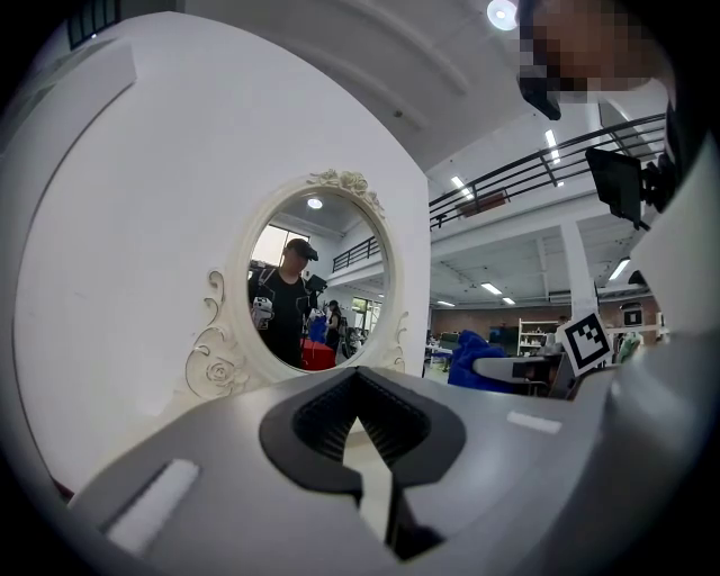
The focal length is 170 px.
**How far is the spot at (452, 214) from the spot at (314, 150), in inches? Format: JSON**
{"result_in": 128.2}

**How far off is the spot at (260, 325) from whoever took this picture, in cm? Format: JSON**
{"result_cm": 37.1}

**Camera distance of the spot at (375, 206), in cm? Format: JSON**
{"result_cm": 57.4}

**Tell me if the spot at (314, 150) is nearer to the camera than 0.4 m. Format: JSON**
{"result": false}

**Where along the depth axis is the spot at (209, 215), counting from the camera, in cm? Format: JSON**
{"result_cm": 34.6}

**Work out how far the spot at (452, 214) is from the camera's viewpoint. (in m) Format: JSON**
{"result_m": 2.904}

